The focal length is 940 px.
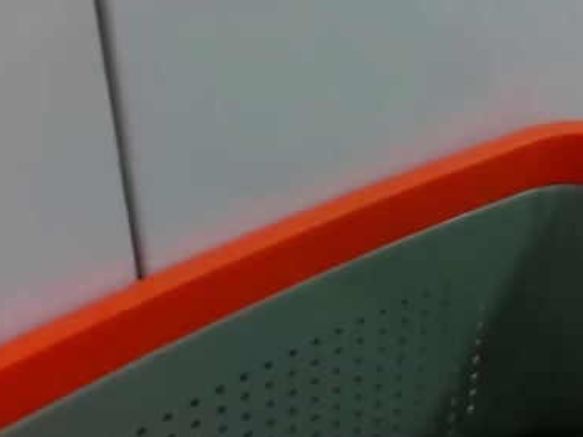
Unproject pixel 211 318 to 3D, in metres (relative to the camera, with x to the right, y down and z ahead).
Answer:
(-0.026, 0.032, 0.305)

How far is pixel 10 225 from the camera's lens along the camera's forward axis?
26.0cm

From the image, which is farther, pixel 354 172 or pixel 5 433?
pixel 354 172

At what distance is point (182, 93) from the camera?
27.0 centimetres

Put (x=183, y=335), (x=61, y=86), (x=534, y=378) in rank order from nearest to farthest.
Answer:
1. (x=61, y=86)
2. (x=183, y=335)
3. (x=534, y=378)

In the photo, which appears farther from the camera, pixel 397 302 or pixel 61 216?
pixel 397 302

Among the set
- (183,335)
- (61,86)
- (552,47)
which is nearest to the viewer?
(61,86)

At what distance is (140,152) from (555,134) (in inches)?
6.53

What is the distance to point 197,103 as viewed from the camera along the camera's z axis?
0.902 ft

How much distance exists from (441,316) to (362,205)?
0.263ft

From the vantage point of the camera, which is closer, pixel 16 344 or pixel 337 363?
pixel 16 344

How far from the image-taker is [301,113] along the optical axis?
30.0 cm

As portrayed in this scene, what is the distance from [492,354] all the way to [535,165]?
0.093 meters

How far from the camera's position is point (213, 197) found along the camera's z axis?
0.970 feet

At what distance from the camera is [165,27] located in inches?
10.11

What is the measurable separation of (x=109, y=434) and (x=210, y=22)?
5.34 inches

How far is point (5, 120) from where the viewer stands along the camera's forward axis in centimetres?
24.4

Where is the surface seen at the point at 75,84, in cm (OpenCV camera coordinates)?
(-5.7, -3.5, 25.0)

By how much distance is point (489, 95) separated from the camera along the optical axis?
0.347m

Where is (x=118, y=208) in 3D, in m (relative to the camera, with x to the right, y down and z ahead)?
(-0.051, -0.003, 0.278)

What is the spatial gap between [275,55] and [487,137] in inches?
4.34

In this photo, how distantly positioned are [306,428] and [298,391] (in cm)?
2.3

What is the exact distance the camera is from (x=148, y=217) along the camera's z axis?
0.936ft
